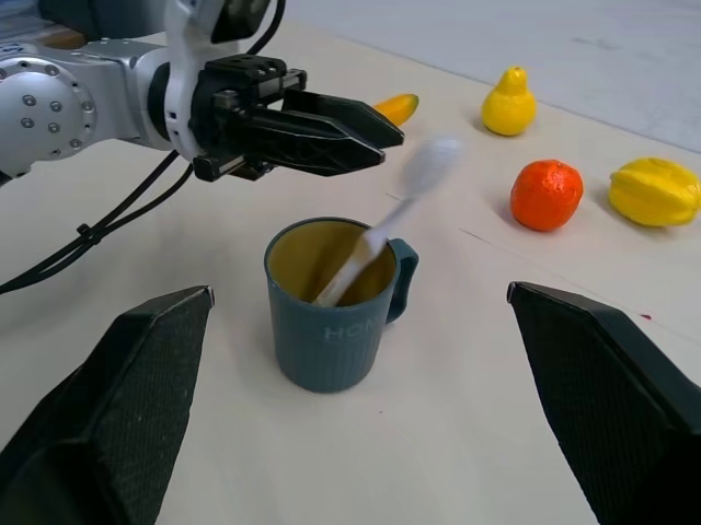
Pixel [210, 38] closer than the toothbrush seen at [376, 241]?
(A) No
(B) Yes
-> B
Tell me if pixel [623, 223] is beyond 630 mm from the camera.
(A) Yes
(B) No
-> B
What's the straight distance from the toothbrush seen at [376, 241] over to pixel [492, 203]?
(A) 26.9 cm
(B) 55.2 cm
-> A
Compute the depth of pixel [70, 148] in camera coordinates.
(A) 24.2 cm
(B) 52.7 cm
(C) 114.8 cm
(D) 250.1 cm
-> A
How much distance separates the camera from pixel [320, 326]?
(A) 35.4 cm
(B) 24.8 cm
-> B
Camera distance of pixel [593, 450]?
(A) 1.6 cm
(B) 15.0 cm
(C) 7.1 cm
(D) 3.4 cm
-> C
